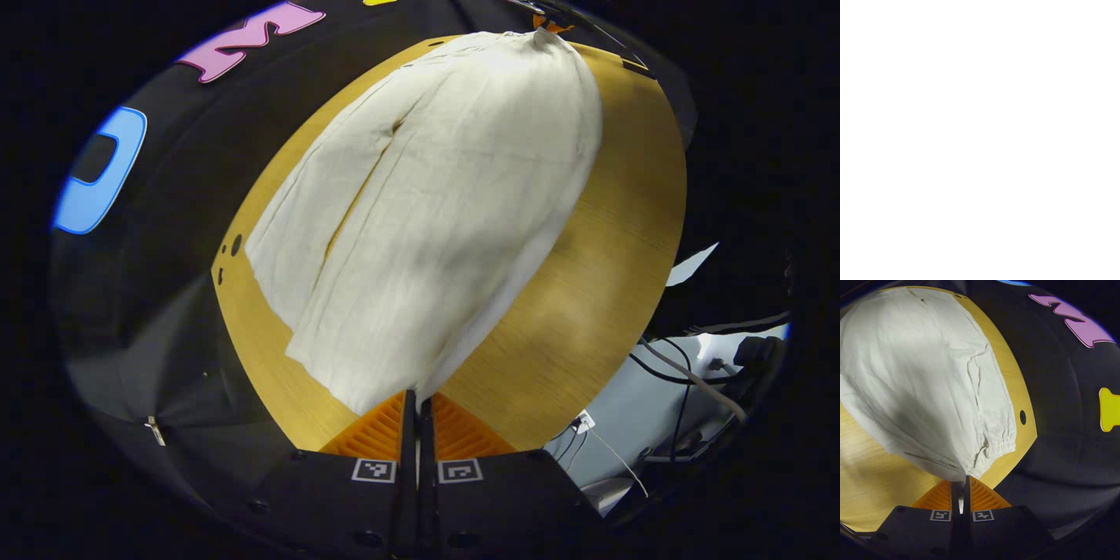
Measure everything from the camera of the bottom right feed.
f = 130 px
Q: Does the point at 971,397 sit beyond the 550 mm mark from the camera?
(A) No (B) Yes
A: A
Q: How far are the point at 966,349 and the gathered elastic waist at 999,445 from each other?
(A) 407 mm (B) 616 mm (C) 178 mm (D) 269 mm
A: D
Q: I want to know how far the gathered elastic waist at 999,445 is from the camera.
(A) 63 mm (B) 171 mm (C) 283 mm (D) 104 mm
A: C
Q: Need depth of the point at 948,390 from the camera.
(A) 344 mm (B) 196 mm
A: B
